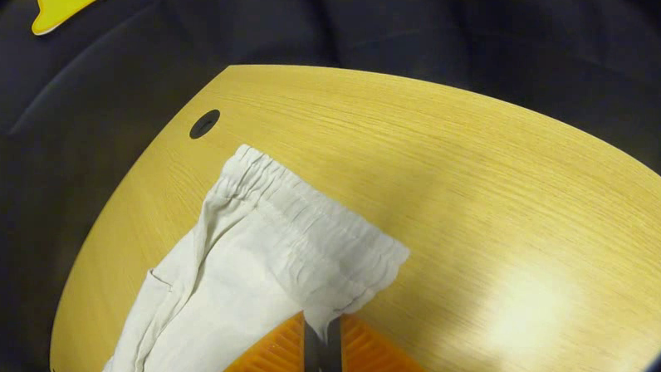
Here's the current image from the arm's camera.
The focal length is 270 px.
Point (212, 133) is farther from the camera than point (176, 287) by 120 mm.
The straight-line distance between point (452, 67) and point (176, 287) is 601 mm.
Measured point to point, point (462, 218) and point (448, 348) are 80 mm apart.
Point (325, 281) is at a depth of 145 mm.
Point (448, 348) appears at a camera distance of 99 mm.
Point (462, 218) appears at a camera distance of 135 mm.
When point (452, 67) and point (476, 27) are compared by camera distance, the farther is point (452, 67).
